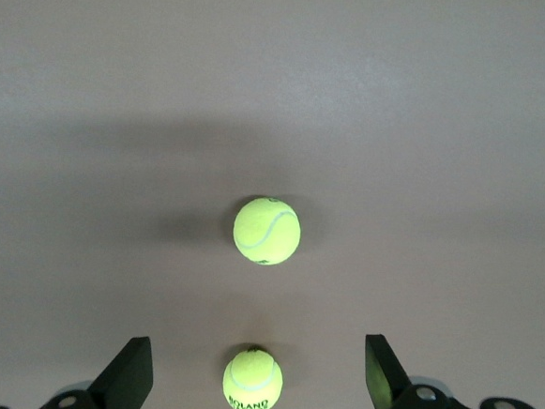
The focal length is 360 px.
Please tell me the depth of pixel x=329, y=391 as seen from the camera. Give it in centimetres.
47.9 centimetres.
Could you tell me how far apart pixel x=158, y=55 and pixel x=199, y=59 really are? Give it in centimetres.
4.1 centimetres.
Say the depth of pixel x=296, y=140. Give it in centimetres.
38.7 centimetres.
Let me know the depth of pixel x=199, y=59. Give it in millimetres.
363 millimetres.
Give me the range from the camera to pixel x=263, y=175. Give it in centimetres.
39.7 centimetres.
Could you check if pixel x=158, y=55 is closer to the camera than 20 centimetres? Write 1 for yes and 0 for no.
0
